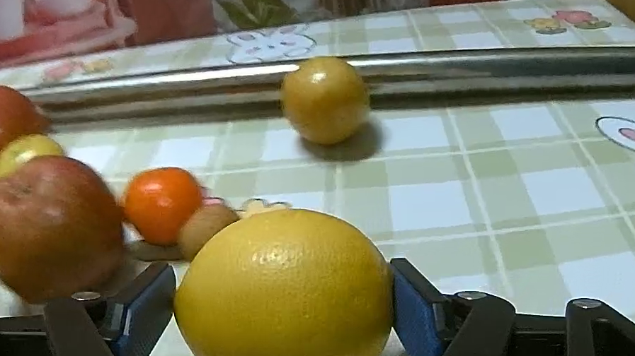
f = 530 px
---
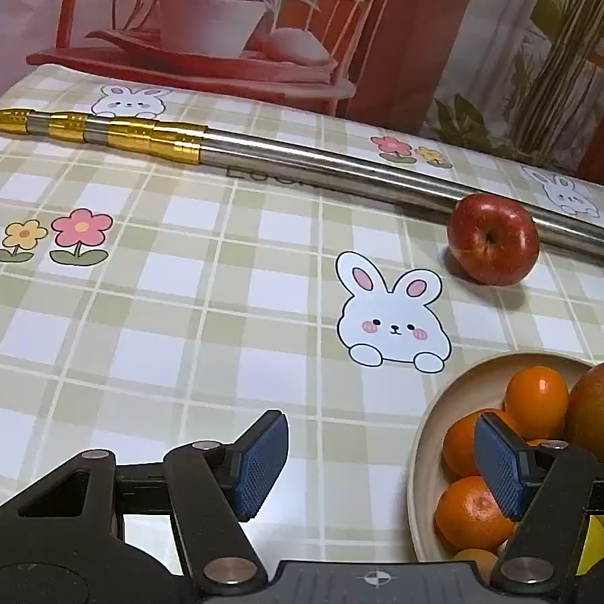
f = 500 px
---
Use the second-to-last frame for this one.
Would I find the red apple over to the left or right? left
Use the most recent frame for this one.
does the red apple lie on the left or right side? right
